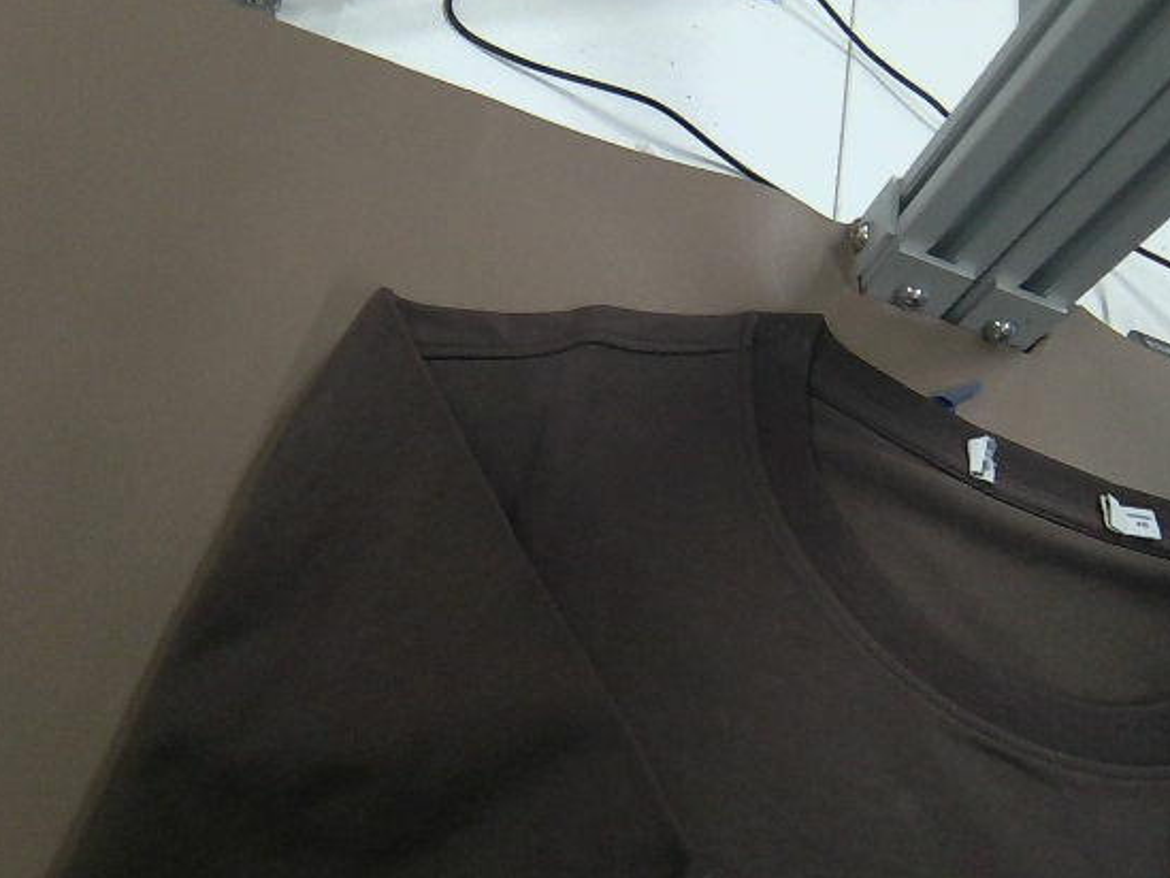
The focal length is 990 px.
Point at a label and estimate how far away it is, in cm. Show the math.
Pixel: (1128, 521)
Edges: (1102, 510), (1160, 531)
Apparent size = √((1160 - 1102)² + (531 - 510)²) = 62 px
Real size ≈ 2.0 cm
Distance = focal length · real size / apparent size = 990 · 2.0 / 62 = 31.9 cm
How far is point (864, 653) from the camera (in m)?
0.262
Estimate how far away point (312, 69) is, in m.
0.302
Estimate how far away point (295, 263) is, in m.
0.269
